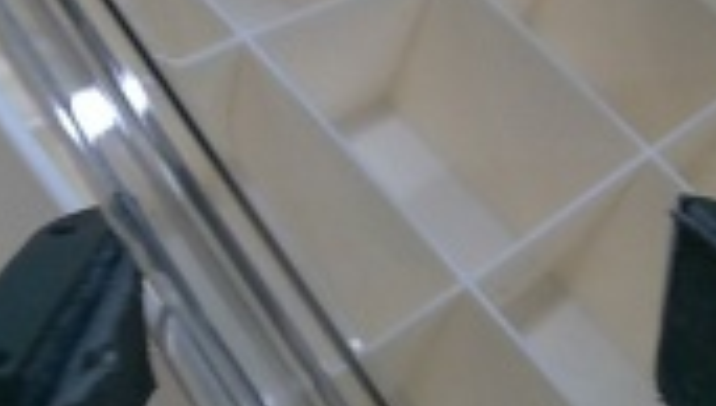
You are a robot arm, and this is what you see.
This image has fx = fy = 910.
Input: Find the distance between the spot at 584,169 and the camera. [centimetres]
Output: 20.0
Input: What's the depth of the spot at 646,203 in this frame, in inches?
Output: 7.5
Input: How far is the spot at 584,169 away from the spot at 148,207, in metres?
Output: 0.132
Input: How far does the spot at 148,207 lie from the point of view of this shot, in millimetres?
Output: 89
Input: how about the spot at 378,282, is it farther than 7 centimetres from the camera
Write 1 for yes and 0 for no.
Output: 1
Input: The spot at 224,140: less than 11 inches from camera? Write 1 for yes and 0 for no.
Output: 1
